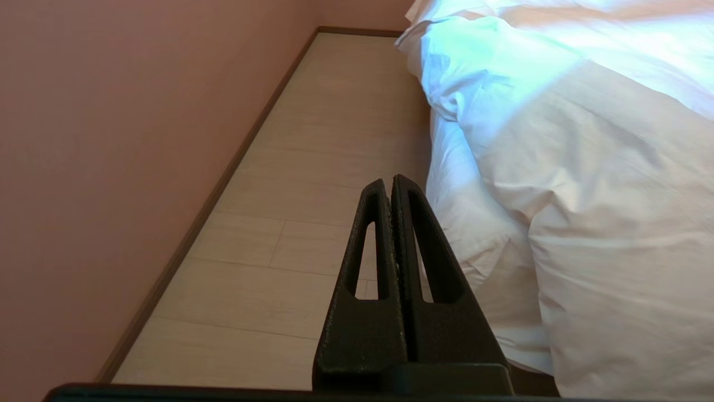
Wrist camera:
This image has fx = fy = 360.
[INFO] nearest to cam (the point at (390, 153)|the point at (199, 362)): the point at (199, 362)
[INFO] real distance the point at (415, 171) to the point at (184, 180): 0.800 metres
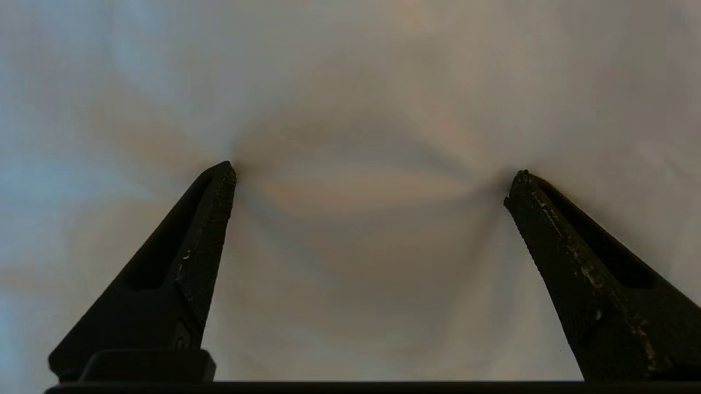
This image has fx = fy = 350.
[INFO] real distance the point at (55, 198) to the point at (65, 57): 0.050 metres
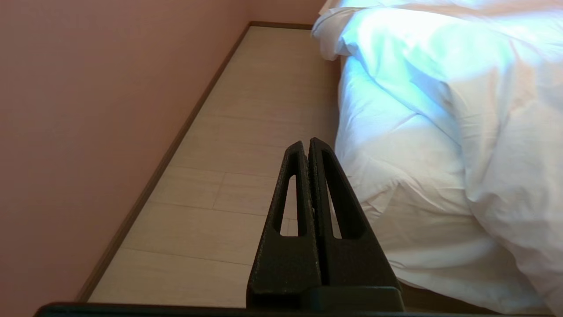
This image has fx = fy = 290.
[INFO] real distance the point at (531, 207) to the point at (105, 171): 0.980 metres
